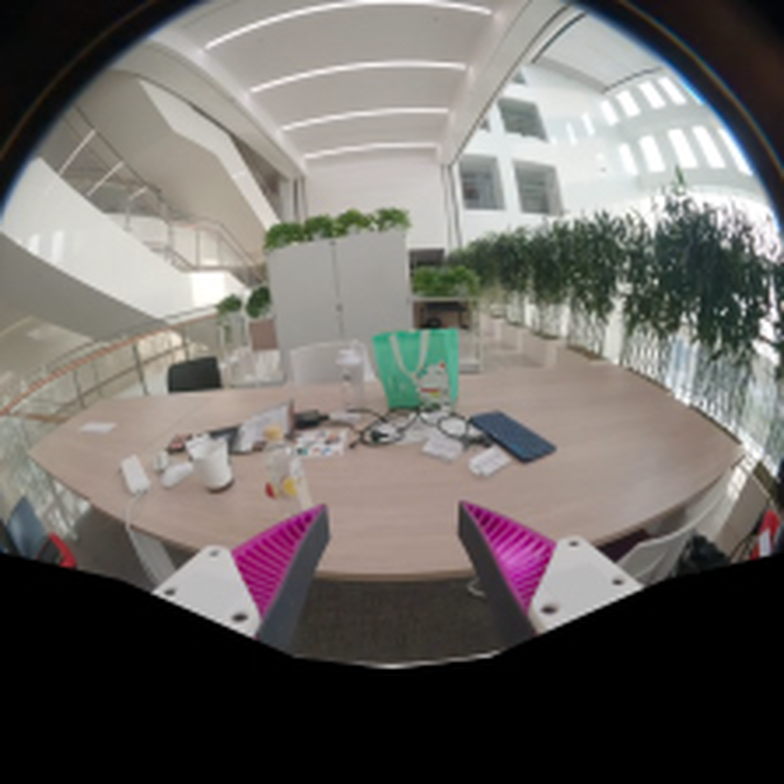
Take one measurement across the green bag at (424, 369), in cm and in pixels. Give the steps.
True size ≈ 25.5 cm
Edge pixels: (379, 369), (456, 369)
Size in pixels = 456 - 379 = 77 px
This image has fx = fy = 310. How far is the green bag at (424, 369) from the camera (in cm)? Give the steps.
Depth = focal length · true size / size in pixels = 310 · 25.5 / 77 = 102.7 cm
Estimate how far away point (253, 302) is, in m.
3.449
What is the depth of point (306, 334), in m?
3.385
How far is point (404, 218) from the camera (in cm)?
306.5
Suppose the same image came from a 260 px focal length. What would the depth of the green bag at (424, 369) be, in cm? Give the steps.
Depth = focal length · true size / size in pixels = 260 · 25.5 / 77 = 86.1 cm
